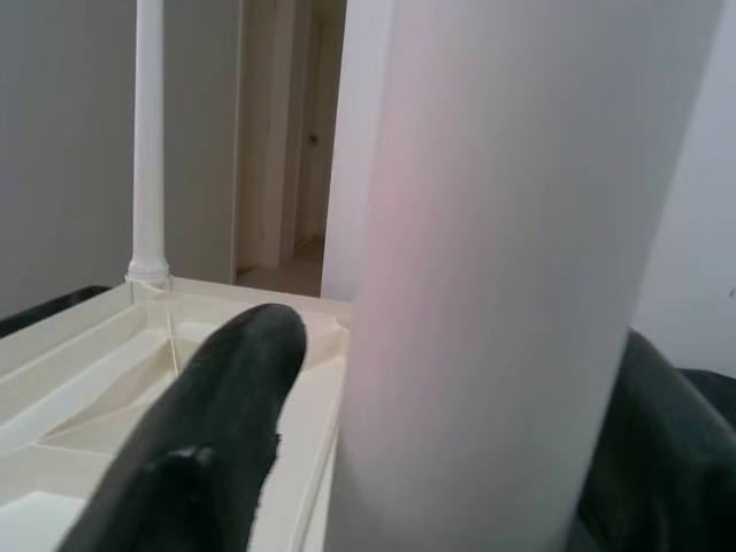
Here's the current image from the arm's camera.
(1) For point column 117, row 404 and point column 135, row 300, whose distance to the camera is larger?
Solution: point column 135, row 300
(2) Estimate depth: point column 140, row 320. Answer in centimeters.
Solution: 46.2 cm
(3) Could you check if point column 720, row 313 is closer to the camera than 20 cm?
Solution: no
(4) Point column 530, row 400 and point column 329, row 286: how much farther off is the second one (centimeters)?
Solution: 52.7 cm
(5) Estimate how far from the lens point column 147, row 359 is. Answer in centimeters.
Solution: 38.4 cm
